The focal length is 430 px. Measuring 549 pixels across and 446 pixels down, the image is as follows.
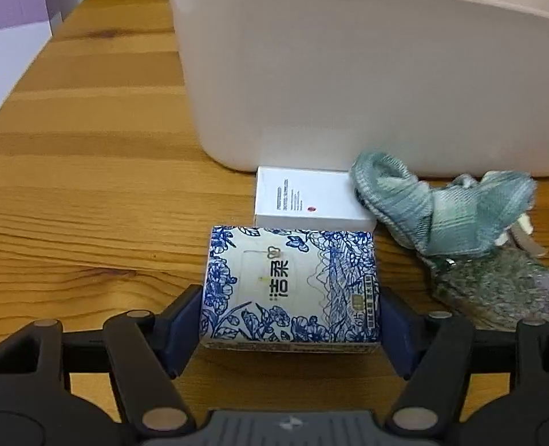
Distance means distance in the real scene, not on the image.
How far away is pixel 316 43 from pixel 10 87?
26.45 inches

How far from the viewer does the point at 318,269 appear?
153mm

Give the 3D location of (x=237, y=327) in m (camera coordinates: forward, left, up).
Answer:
(0.143, 0.013, -0.036)

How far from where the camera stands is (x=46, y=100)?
0.28 meters

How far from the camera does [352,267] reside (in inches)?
6.05

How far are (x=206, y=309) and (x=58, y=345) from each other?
6.7 centimetres

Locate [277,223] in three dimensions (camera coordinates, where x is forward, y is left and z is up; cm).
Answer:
(21.0, -0.2, 0.0)

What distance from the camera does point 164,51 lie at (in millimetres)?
320

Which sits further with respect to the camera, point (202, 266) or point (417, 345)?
point (202, 266)

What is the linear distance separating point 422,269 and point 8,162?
0.26 meters

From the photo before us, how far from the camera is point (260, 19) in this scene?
14.9 centimetres

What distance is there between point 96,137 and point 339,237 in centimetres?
18.1

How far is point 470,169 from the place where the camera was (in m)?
0.23

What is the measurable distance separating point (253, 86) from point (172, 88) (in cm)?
13.2

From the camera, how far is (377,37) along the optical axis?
152 mm

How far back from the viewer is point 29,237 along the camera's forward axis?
0.690ft

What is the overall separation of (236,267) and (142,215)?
9.0 centimetres

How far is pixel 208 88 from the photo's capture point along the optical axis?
0.19 m

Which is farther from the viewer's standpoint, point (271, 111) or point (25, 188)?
point (25, 188)

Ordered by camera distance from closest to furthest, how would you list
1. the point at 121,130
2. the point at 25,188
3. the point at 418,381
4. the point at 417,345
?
the point at 418,381
the point at 417,345
the point at 25,188
the point at 121,130

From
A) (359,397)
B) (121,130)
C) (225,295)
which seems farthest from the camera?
(121,130)

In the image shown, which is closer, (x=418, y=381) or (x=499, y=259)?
(x=418, y=381)

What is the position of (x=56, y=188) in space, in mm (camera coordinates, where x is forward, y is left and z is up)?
(232, 130, 18)
